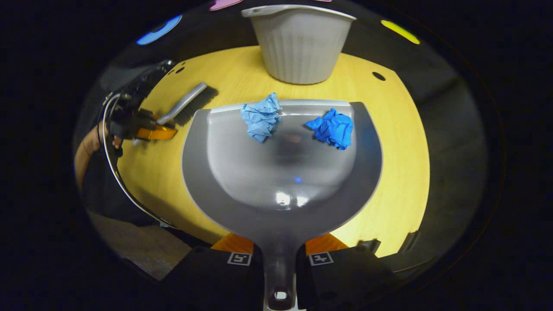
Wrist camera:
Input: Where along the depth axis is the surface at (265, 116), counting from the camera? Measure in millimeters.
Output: 172 millimeters
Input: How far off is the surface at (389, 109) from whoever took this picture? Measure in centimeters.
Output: 21 centimeters
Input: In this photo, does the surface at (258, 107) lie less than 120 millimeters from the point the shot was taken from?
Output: no
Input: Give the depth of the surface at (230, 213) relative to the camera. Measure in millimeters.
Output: 132 millimeters
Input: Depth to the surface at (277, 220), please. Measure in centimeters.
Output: 13 centimeters
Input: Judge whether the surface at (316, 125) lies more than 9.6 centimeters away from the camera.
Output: yes
